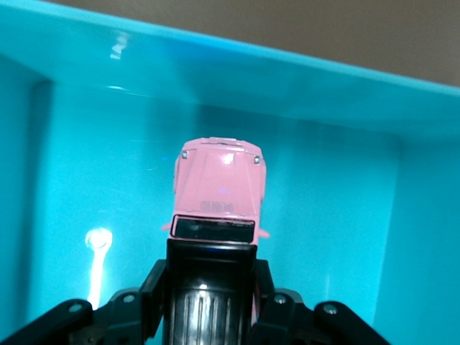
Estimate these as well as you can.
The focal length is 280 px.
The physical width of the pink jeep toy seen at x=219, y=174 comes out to 4.9 centimeters.
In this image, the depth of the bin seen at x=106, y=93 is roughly 19.9 centimeters.
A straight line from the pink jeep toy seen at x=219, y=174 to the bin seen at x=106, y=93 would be 11.3 centimeters long.
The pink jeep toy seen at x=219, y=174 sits 15.2 centimeters from the camera.
